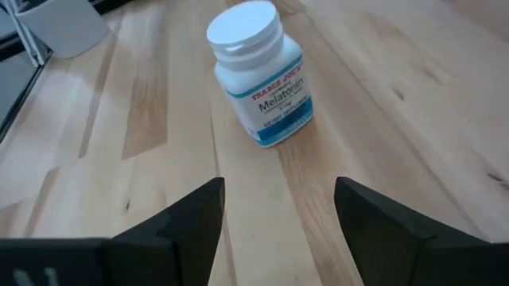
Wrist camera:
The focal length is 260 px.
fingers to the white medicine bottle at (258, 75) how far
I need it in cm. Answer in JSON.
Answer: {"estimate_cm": 6.6}
